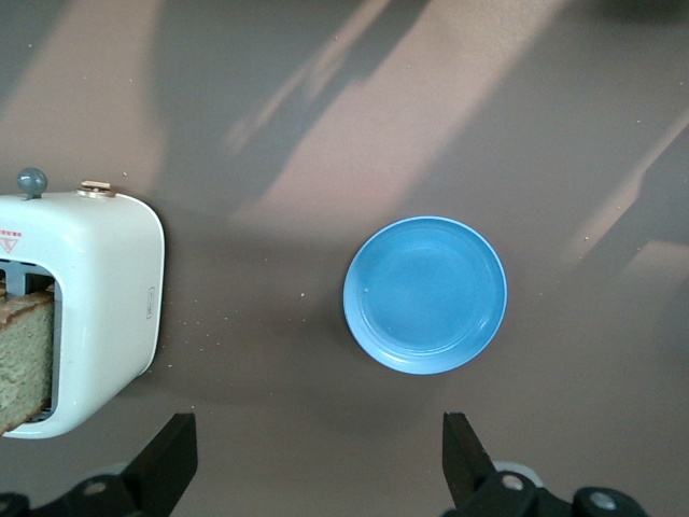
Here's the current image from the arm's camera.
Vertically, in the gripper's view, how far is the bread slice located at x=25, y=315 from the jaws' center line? Up 0.004 m.
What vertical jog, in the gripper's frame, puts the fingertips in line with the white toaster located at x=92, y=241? Up 0.063 m.
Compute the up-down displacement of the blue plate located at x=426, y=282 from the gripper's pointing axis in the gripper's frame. Up 0.006 m.
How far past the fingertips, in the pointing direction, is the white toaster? 0.208 m.
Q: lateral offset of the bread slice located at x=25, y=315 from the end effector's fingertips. Left 0.256 m.
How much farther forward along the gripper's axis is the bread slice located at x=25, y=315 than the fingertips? 0.177 m.
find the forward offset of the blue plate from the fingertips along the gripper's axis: 0.361 m.
